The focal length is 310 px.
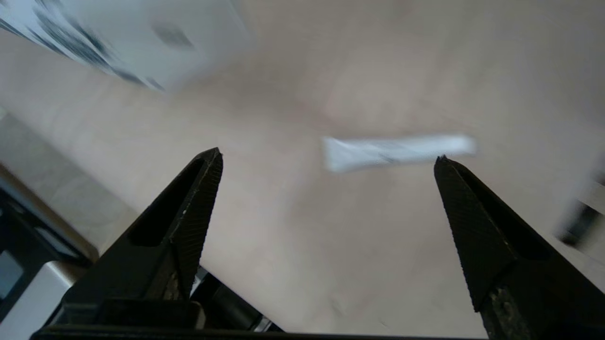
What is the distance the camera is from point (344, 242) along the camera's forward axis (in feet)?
0.566

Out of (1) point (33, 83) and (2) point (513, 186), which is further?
(1) point (33, 83)

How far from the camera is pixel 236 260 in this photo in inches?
6.85

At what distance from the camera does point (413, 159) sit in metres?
0.161

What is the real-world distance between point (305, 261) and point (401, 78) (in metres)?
0.114

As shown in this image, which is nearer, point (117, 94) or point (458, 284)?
point (458, 284)

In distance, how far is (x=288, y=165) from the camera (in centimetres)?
17.4

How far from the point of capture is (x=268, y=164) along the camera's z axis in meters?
0.178

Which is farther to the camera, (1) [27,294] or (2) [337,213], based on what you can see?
(1) [27,294]

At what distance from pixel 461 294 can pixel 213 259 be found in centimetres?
13.7

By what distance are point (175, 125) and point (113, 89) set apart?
66 mm

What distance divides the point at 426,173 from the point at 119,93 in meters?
0.214

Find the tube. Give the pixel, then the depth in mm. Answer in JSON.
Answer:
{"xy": [397, 149], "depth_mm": 160}

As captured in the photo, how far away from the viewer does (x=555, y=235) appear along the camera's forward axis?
0.494 feet

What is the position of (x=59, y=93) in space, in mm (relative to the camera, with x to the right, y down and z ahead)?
(-191, -61, 234)

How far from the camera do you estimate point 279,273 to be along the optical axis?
0.558ft

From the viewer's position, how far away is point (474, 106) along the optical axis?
151 millimetres

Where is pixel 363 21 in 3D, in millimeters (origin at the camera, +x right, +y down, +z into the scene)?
(34, -86, 173)
